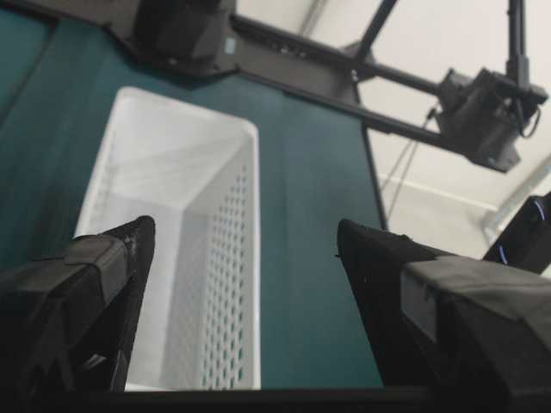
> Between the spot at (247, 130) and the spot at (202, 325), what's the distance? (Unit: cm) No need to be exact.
The distance is about 19 cm.
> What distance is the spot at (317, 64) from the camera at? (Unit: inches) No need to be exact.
The depth is 35 in.
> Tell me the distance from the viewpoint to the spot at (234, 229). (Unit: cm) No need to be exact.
Around 49 cm.
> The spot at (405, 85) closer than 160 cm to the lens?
yes
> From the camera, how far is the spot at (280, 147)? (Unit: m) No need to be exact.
Somewhere near 0.72 m.
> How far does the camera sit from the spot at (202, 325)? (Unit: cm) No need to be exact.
Roughly 49 cm from the viewpoint.
